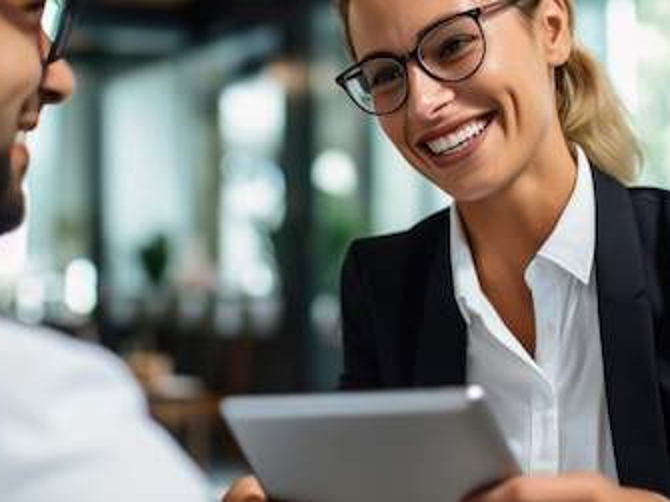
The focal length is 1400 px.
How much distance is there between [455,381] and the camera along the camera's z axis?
5.16ft

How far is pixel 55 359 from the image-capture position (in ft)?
1.92

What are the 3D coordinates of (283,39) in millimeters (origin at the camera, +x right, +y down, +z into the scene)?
(-401, -1633, 10767)

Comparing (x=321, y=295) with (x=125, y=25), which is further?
(x=125, y=25)

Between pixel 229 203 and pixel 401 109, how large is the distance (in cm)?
1069

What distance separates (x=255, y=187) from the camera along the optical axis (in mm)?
11740

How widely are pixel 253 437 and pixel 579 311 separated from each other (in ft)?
1.83

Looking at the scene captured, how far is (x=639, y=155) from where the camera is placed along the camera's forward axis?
5.72 feet

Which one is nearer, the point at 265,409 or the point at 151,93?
the point at 265,409

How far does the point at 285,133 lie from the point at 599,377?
9.02 m

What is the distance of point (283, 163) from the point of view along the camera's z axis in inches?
411

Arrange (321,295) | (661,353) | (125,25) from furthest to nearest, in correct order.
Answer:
(125,25) → (321,295) → (661,353)

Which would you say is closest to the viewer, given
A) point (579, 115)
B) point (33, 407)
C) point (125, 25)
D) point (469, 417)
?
point (33, 407)

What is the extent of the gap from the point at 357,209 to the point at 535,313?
8244 millimetres

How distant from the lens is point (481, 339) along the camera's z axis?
1591 mm

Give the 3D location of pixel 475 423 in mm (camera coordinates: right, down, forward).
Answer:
(95, 117, 958)

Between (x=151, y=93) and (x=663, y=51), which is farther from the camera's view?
(x=151, y=93)

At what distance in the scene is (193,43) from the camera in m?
12.7

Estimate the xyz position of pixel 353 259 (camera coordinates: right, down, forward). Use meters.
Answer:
(0.02, 0.01, 1.73)

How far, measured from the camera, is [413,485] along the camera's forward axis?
3.51 ft

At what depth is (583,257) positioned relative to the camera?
4.99ft

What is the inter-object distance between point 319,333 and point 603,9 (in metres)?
4.13

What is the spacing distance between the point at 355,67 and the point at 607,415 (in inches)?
18.4
